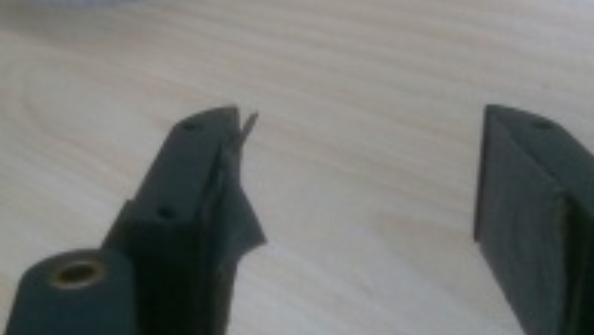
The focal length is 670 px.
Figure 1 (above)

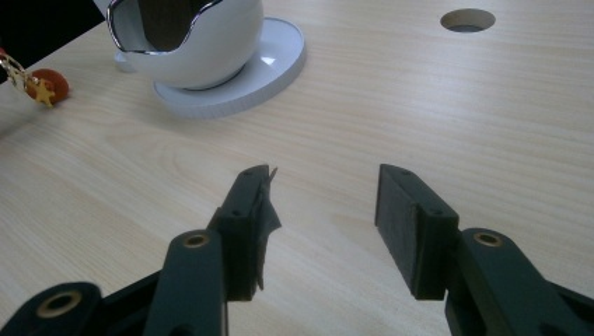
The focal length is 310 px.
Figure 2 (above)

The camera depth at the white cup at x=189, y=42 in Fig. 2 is 0.227 m.
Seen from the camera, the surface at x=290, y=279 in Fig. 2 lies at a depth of 0.168 m.
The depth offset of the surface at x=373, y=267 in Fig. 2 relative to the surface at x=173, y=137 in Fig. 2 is -0.110 m.
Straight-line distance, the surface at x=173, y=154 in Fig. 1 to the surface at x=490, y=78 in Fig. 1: 0.140 m.
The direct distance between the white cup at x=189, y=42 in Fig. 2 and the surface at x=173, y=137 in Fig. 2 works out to 0.087 m.
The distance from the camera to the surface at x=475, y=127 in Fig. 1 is 0.196 m.
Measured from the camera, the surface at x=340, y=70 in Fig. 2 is 0.282 m away.
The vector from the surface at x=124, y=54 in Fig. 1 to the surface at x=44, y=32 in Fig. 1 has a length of 0.045 m.
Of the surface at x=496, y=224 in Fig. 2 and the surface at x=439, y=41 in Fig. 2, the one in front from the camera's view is the surface at x=496, y=224 in Fig. 2.
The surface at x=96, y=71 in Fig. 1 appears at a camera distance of 0.250 m.
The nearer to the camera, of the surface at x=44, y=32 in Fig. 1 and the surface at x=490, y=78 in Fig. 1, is the surface at x=490, y=78 in Fig. 1.
